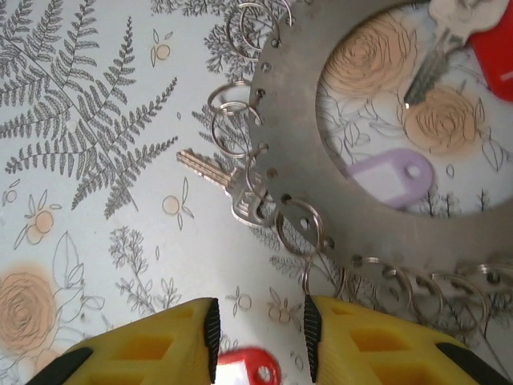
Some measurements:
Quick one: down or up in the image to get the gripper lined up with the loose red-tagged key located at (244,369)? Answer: Down
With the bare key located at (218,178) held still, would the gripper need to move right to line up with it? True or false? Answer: False
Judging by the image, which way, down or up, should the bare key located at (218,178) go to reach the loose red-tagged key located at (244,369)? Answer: Down
